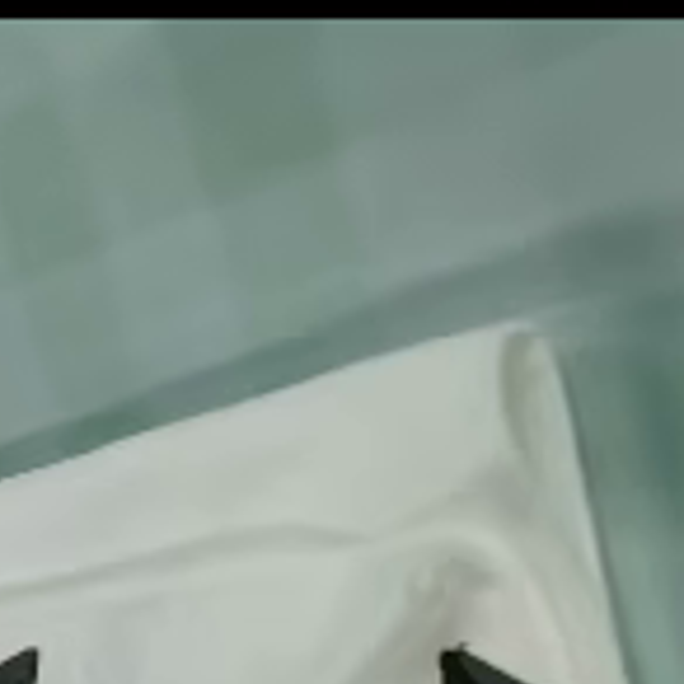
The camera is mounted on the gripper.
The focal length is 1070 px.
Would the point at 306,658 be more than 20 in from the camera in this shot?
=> No
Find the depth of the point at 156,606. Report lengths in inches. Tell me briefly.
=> The distance from the camera to the point at 156,606 is 11.3 in.
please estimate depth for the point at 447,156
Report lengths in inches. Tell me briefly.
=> The z-distance from the camera to the point at 447,156 is 7.7 in.
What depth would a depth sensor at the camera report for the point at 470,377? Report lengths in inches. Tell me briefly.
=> From the viewpoint of this photo, the point at 470,377 is 8.1 in away.
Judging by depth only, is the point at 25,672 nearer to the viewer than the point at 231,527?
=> Yes
